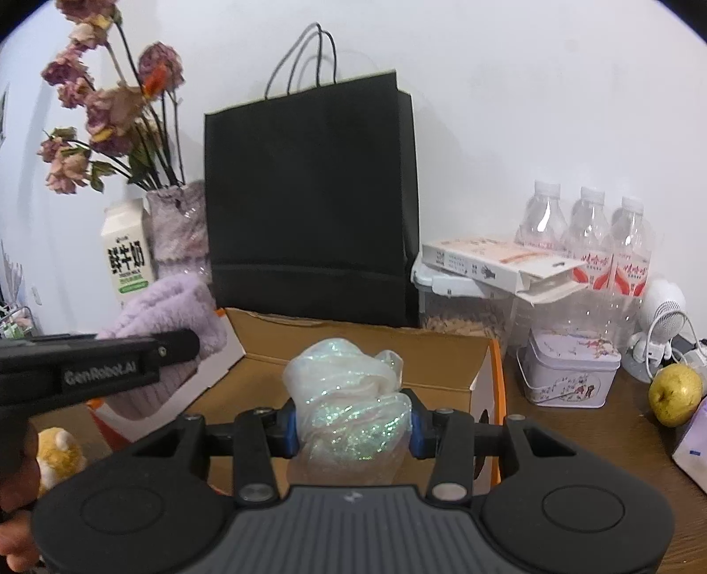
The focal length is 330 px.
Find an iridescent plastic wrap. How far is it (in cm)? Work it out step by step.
Position in the image: (352, 411)
Endpoints: (297, 413), (410, 409)
Size in pixels = √((410 - 297)² + (413 - 409)²) = 113 px
Real size ≈ 3.9 cm
Distance from the camera = focal length × real size / size in pixels = 330 × 3.9 / 113 = 11.4 cm
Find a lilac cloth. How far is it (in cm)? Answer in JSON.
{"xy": [180, 301], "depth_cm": 17.6}
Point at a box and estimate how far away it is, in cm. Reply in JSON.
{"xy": [538, 276], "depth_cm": 23.4}
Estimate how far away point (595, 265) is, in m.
0.30
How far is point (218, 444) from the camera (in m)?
0.09
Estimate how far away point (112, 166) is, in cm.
33.9
